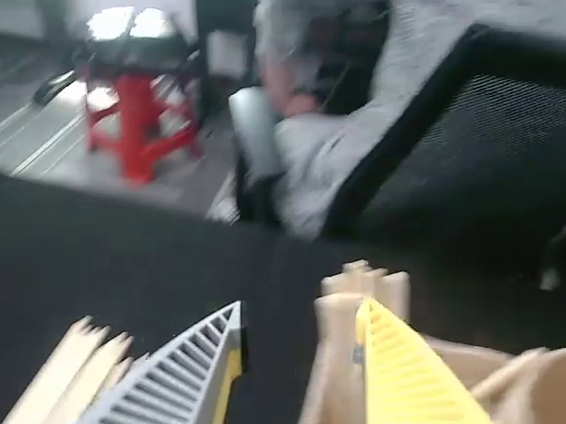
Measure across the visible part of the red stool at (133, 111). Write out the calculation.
Real span ≈ 29.1 cm
Endpoints: (116, 77), (157, 159)
Apparent span = √((157 − 116)² + (159 − 77)²) = 92 px
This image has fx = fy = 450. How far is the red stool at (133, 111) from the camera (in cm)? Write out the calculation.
Depth = focal length × real span ÷ apparent span = 450 × 29.1 ÷ 92 = 142.3 cm
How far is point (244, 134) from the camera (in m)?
0.71
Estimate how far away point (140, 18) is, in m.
1.37
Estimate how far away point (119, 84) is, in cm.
137.8
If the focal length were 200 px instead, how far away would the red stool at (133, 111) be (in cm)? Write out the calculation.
Depth = focal length × real span ÷ apparent span = 200 × 29.1 ÷ 92 = 63.3 cm
